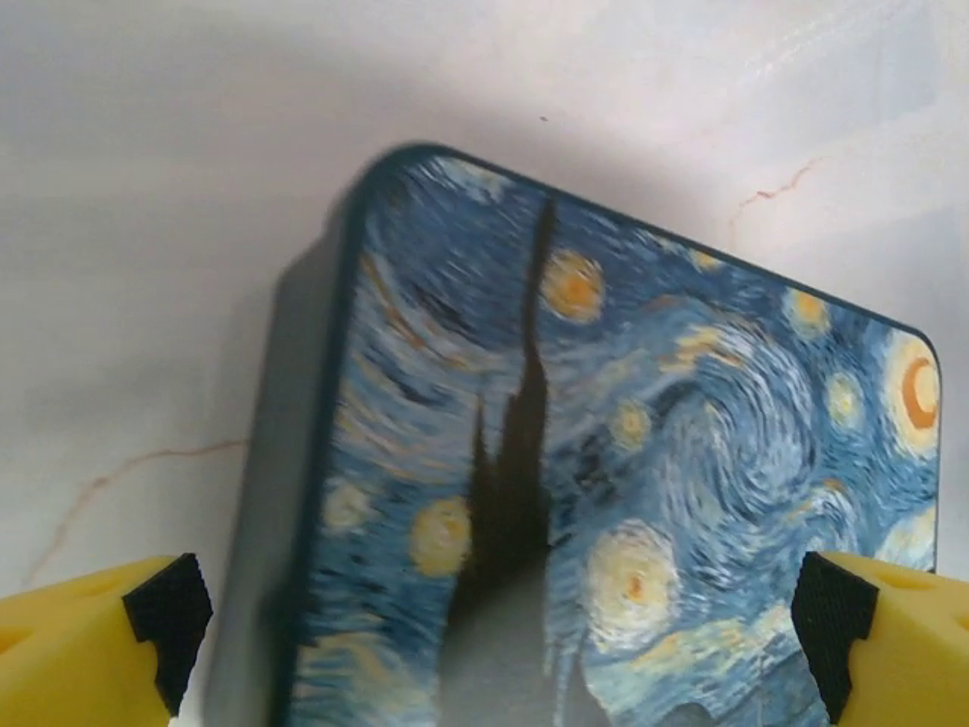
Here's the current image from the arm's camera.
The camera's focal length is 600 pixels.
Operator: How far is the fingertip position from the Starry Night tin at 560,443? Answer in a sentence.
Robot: The distance separating the Starry Night tin at 560,443 from the fingertips is 26 mm.
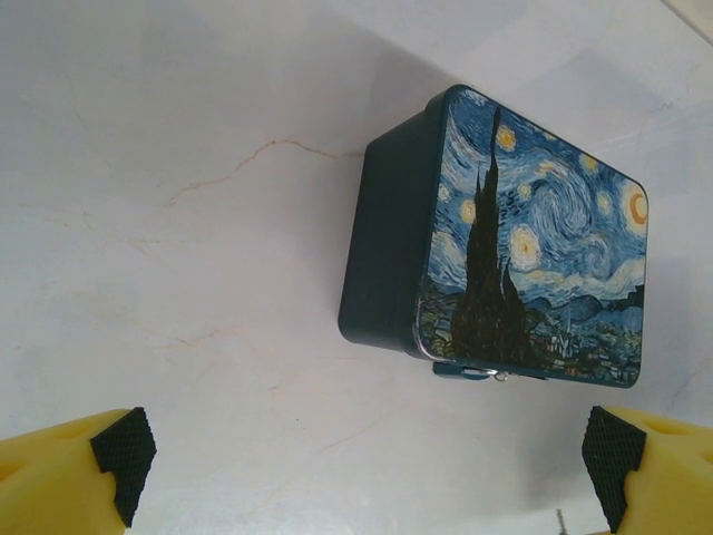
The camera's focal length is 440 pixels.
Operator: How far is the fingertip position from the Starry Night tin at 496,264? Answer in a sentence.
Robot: The distance separating the Starry Night tin at 496,264 from the fingertips is 135 mm.
